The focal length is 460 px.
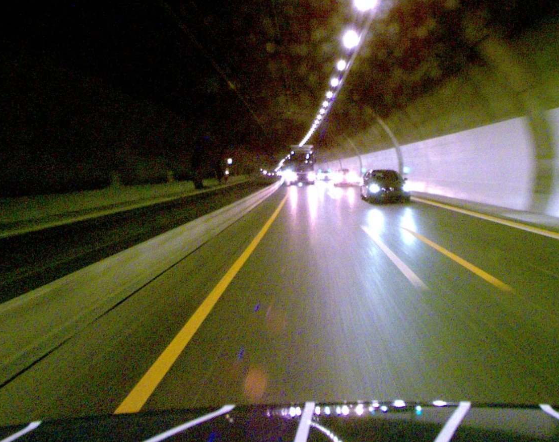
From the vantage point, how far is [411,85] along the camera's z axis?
2112 centimetres

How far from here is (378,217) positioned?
1483 centimetres

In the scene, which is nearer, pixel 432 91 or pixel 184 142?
pixel 432 91

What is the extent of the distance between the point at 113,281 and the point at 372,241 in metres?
6.08

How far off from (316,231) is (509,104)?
778 centimetres

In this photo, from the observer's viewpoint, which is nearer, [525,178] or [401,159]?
[525,178]

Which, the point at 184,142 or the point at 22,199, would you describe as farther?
the point at 184,142

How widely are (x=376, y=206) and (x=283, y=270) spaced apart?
11727 mm

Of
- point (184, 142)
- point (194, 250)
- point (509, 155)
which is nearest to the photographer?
point (194, 250)

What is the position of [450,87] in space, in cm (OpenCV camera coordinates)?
(689, -528, 1734)

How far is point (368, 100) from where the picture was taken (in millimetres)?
29743

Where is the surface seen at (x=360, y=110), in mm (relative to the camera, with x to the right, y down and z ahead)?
(6461, -8598, 34375)

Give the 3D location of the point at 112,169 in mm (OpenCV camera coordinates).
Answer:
(-8252, -2689, 23591)

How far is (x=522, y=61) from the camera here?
38.3 feet

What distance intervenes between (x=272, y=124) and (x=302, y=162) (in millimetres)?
15959

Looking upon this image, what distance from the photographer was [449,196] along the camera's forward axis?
70.4 feet

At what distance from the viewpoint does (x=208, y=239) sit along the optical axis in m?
10.1

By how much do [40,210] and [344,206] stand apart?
11.6m

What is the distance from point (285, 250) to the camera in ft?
31.2

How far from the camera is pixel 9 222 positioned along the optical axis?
50.0 ft

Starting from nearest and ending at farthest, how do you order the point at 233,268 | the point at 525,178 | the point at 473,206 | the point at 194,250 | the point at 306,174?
the point at 233,268 → the point at 194,250 → the point at 525,178 → the point at 473,206 → the point at 306,174

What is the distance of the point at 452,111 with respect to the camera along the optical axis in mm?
18931

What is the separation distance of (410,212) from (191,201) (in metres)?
13.9
